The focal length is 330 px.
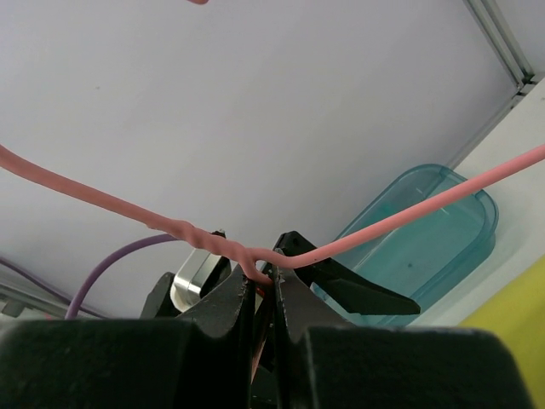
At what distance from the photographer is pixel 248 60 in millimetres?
594

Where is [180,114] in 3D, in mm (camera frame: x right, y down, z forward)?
(-169, -170, 610)

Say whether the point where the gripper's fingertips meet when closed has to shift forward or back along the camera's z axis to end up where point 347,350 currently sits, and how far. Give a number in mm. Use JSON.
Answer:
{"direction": "back", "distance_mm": 117}

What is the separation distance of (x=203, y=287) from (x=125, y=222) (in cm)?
51.2

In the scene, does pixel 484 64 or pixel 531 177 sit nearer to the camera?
pixel 531 177

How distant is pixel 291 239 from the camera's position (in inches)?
11.77

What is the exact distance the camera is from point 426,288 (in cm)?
54.6

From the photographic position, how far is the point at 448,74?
69.0cm

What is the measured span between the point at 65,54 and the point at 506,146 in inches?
32.06

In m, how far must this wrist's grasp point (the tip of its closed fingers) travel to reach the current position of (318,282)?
0.171

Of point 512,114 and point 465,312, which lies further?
point 512,114

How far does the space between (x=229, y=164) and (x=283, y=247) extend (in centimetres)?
41.1

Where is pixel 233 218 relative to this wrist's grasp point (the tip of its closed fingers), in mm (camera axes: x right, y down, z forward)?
(-81, 4, 584)

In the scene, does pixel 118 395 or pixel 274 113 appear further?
pixel 274 113

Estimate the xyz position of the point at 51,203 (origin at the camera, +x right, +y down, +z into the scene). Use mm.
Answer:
(-424, -8, 634)

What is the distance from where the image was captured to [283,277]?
11.1cm

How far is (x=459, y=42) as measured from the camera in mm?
664

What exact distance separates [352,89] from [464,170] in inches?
11.58

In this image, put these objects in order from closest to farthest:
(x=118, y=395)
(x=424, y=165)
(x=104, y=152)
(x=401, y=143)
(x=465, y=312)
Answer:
1. (x=118, y=395)
2. (x=465, y=312)
3. (x=104, y=152)
4. (x=424, y=165)
5. (x=401, y=143)

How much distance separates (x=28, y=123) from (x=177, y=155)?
251 mm

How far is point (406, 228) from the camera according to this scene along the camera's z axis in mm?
732

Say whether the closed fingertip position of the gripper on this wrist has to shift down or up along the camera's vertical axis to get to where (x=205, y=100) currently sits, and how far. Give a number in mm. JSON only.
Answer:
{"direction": "up", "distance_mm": 216}

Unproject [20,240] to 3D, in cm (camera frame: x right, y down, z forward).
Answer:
(-50.0, 6.6, 65.5)

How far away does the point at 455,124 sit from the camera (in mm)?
749

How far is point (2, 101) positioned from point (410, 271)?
2.594 feet

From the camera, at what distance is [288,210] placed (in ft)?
2.469

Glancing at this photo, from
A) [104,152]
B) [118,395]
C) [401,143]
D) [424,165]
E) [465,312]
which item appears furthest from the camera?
[401,143]
